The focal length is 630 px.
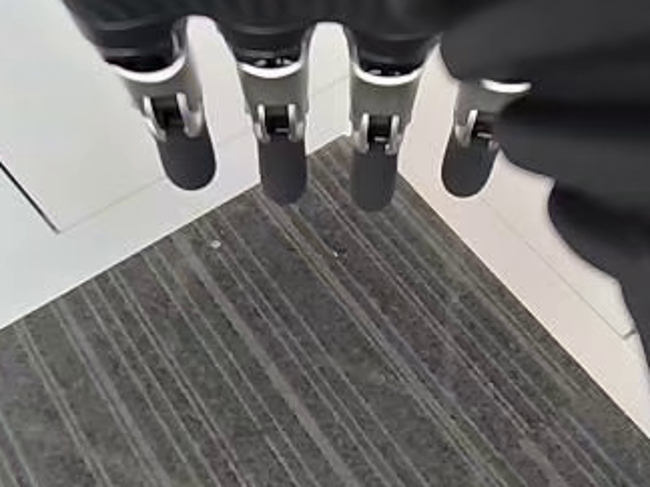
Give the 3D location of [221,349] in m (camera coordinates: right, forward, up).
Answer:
(-0.110, 0.675, -0.116)

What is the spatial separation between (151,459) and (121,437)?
40 millimetres

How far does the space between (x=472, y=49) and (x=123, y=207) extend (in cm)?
66.8

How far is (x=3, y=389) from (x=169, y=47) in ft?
2.181

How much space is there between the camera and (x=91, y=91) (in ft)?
1.859

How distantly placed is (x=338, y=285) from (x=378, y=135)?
53.6 cm

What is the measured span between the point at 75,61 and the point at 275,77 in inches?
17.43

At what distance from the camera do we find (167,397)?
65.5 cm

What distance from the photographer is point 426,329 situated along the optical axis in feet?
2.169

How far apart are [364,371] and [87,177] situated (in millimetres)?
333

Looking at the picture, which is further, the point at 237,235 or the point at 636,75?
the point at 237,235

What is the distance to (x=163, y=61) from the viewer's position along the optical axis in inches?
5.11

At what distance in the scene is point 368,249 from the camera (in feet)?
2.349

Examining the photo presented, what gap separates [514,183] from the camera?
0.653 metres

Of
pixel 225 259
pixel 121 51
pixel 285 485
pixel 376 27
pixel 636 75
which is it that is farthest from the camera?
pixel 225 259

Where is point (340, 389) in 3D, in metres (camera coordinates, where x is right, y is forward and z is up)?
(0.016, 0.639, -0.153)

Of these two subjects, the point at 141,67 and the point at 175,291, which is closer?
the point at 141,67

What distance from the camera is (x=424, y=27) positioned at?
0.227 feet

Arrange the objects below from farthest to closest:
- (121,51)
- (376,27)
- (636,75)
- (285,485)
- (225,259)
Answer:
1. (225,259)
2. (285,485)
3. (121,51)
4. (376,27)
5. (636,75)

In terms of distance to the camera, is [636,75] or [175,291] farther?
[175,291]

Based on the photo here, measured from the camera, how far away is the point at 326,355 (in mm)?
659

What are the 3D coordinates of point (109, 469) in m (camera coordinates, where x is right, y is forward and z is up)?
(-0.213, 0.625, -0.227)

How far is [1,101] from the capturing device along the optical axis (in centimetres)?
53.1
